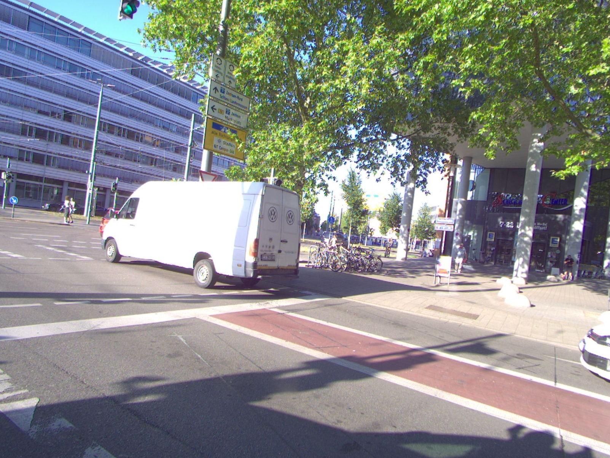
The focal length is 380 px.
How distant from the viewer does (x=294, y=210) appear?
31.0 ft

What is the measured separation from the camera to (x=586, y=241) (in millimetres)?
31848

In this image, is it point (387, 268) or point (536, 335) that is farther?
point (387, 268)

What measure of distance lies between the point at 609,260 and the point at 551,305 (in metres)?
23.9

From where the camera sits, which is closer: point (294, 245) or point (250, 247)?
point (250, 247)

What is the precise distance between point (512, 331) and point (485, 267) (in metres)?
24.7

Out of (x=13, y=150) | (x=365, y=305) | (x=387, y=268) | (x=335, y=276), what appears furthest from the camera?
(x=13, y=150)

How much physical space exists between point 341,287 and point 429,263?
2079 cm

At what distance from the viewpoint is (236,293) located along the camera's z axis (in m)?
9.13

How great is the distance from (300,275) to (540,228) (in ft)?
95.4

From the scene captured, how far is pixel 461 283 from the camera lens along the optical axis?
18.6 metres

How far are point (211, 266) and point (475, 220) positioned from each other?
1389 inches

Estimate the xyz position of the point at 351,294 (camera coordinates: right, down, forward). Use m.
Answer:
(1.33, 1.82, 10.71)

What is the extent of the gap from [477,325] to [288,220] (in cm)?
501

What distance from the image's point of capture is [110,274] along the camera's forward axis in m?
9.42

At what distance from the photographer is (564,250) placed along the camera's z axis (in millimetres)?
29289

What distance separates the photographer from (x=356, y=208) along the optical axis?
37262mm

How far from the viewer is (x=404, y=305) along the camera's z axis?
9809 mm

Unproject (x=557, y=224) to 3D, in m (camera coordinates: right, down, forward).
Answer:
(20.52, -0.39, 29.89)

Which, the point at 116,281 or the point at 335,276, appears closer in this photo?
the point at 116,281

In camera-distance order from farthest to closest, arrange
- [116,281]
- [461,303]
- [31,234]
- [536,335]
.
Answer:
1. [31,234]
2. [461,303]
3. [116,281]
4. [536,335]

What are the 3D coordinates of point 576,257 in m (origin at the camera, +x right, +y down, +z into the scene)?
(19.60, 1.96, 26.45)

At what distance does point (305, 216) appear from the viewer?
32.0ft
